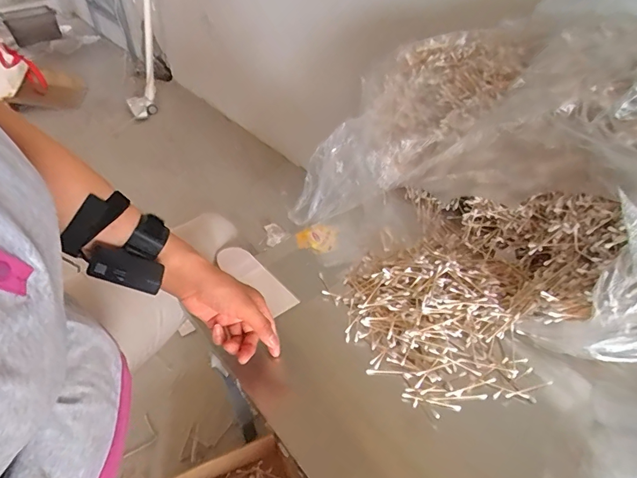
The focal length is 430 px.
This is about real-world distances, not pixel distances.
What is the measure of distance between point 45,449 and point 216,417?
2.449ft

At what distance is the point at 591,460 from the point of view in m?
0.444

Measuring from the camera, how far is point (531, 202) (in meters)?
0.634

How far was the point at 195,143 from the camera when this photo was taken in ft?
6.773

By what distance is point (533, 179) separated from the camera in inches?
23.47

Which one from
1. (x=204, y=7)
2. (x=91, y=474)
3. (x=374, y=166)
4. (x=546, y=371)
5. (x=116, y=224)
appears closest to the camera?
(x=91, y=474)

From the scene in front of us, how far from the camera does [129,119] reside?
223.8cm

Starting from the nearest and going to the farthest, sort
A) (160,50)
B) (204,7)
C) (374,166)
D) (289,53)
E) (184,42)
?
1. (374,166)
2. (289,53)
3. (204,7)
4. (184,42)
5. (160,50)

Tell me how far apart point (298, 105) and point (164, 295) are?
44.05 inches

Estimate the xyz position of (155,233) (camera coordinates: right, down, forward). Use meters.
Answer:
(-0.183, -0.006, 0.478)

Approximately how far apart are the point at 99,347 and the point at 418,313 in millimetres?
397

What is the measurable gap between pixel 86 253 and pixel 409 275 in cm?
43.3

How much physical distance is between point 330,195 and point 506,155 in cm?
32.2

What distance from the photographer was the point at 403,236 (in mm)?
734

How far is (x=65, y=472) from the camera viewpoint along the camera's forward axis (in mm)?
333

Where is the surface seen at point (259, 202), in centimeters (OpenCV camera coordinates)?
(-23.2, -14.5, 167.7)

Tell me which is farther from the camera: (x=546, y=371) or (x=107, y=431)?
(x=546, y=371)

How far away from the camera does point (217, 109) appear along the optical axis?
7.027 feet

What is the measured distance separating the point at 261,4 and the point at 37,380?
1.653 meters

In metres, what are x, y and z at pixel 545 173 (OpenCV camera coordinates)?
(0.305, -0.088, 0.573)

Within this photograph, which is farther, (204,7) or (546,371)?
(204,7)

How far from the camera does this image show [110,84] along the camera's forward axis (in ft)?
7.777

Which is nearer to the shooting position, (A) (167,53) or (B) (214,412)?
(B) (214,412)
